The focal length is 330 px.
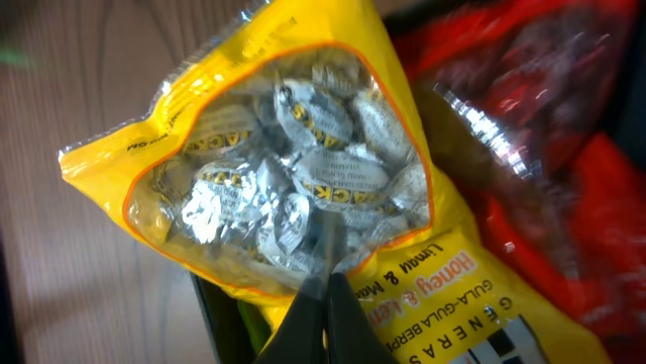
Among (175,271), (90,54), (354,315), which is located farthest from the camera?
(90,54)

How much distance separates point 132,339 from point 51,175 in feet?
0.46

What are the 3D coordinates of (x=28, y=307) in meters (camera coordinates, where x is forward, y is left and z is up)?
(0.252, 0.226, -0.099)

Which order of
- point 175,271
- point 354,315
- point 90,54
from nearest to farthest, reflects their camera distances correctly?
1. point 354,315
2. point 175,271
3. point 90,54

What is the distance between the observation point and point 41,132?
0.831 feet

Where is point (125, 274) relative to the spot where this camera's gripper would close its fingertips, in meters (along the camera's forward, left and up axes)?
(0.133, 0.136, -0.031)

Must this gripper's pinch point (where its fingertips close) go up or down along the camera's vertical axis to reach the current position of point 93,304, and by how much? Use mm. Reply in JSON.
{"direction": "down", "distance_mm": 55}

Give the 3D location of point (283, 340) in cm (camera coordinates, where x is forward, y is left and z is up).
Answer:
(6.2, 0.7, -3.1)

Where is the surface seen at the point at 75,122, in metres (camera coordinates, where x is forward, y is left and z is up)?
(0.244, 0.185, 0.043)

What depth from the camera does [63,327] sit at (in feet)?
0.79

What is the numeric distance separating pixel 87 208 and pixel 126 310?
80 millimetres

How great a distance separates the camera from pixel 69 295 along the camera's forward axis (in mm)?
241

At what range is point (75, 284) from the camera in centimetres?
24.0

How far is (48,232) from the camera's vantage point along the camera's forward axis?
0.25 meters

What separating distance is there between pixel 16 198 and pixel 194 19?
0.20 metres

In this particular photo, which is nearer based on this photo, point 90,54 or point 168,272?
point 168,272

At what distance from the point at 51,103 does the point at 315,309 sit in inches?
11.28

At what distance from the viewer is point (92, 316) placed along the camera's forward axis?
23.5cm

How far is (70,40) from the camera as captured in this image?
248mm

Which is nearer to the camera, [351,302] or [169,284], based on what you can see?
[351,302]

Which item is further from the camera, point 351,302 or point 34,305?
point 34,305

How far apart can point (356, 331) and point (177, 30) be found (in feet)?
0.75

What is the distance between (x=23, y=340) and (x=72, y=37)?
236 mm

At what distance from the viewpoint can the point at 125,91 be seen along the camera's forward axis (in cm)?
23.2

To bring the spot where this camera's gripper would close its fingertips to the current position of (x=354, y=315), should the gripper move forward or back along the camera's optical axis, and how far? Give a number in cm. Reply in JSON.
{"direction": "back", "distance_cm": 2.4}

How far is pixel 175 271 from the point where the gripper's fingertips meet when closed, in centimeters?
15.7

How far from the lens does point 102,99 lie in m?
0.24
